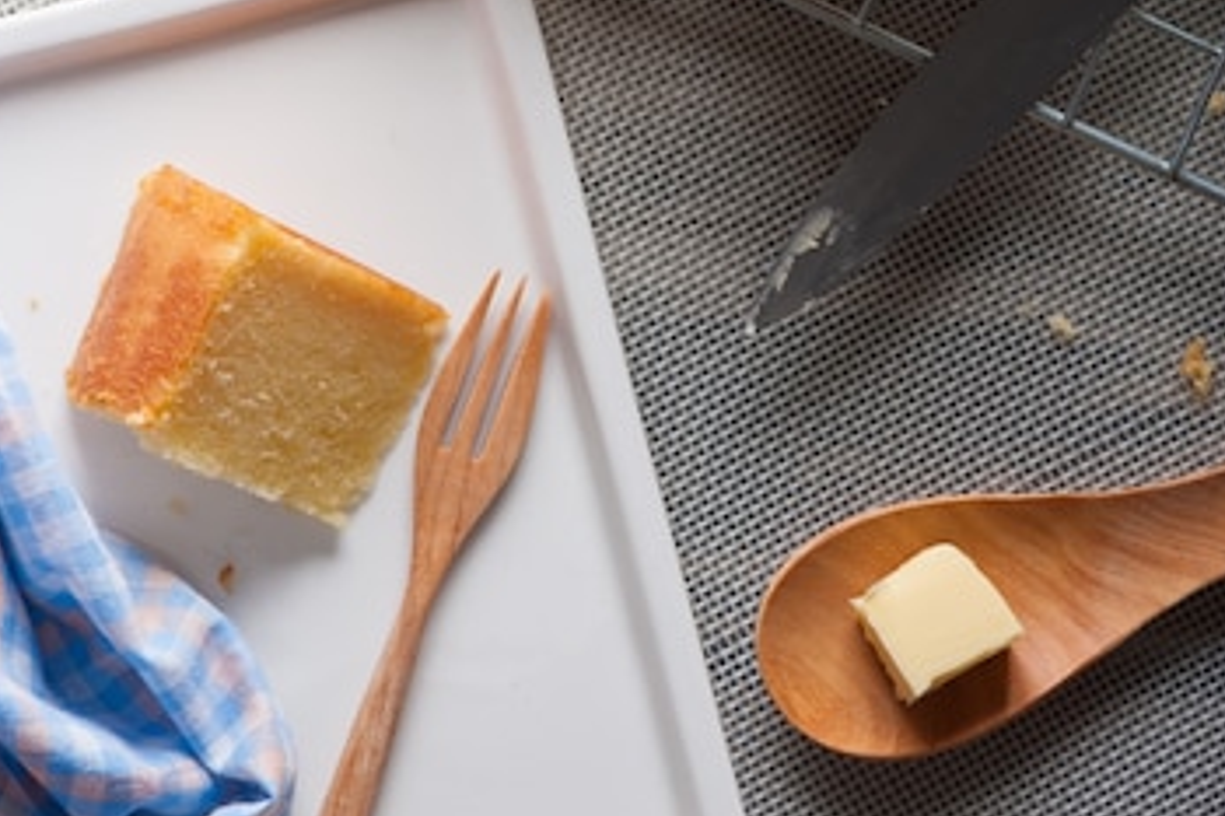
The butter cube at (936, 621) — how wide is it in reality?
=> 0.020 m
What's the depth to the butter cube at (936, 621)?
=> 0.540 m
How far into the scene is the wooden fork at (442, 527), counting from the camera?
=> 0.549 m
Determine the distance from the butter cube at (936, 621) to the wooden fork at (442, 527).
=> 0.082 m
